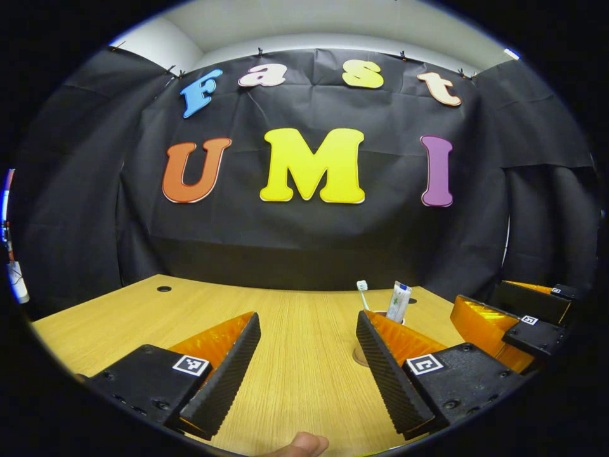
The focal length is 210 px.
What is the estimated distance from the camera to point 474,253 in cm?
45.1

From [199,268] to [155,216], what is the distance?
20.8cm

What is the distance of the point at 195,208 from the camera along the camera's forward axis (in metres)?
0.450

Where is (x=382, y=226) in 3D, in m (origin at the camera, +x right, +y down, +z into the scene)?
(0.187, -0.007, 0.460)

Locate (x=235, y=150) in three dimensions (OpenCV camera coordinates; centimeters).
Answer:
(-17.7, -22.6, 46.3)

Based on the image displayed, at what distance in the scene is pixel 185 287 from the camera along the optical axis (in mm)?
410

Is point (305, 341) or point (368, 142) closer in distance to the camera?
point (305, 341)

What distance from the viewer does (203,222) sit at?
0.452m

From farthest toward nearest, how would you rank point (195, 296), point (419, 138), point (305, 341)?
1. point (419, 138)
2. point (195, 296)
3. point (305, 341)

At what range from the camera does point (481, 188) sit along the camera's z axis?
1.377 feet

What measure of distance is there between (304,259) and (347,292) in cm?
14.2

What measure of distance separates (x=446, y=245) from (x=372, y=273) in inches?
9.86

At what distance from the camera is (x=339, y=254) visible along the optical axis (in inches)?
18.30

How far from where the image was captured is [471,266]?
1.490ft

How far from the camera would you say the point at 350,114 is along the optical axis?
46.8 cm

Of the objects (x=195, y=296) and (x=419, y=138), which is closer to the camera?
(x=195, y=296)

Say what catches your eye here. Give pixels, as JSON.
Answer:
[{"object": "upright tube", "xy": [398, 301]}]

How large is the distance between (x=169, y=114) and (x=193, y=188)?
13.91 inches
